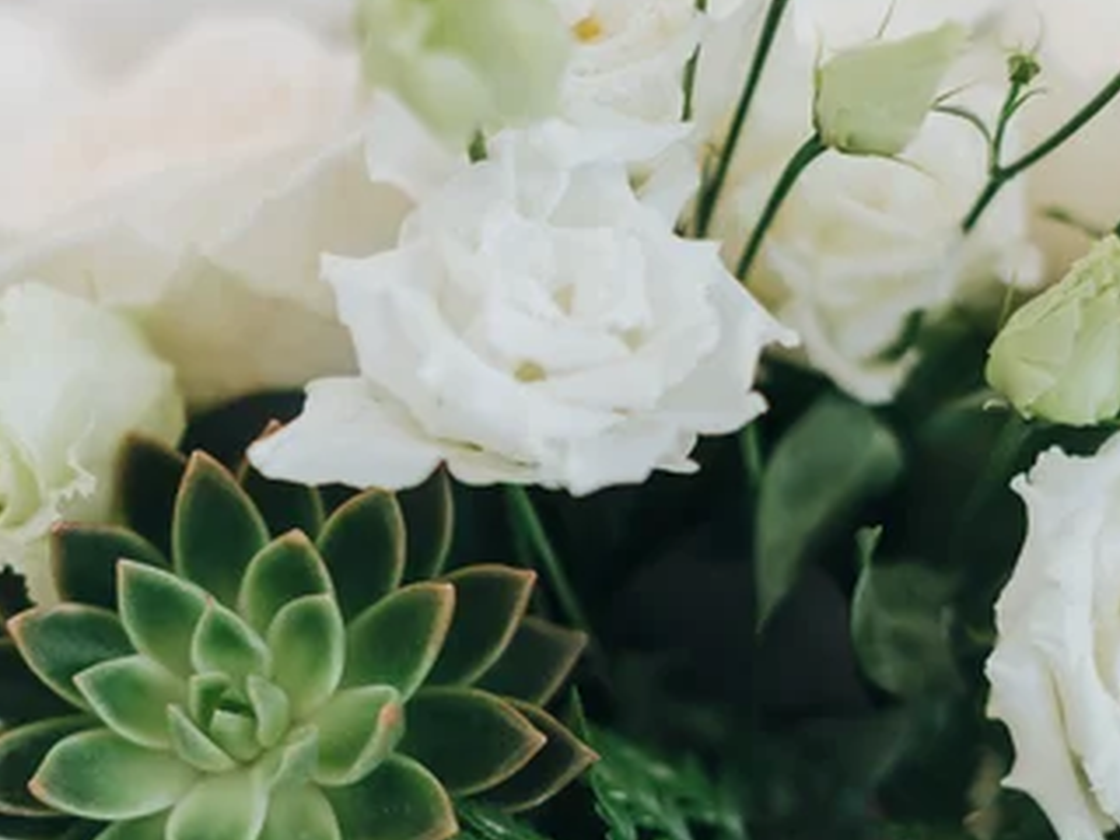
(1) please estimate depth for the succulent rosette at (250, 750)
I need it in mm. No need to be exact. Just the number.
Solution: 440
(2) Give an estimate of the distance between the white rose at (533, 334) and the succulent rosette at (250, 750). I need it in mm. No need to be exact. Just the number.
Solution: 83
(3) Tell me if the point at (558, 379) is nearer to the camera than 300 mm. Yes or no?
Solution: no
(4) The pointed succulent leaf at (110, 778) from the green stem at (750, 85), distance, in mm? No need to be exact. Just the number.
Solution: 148
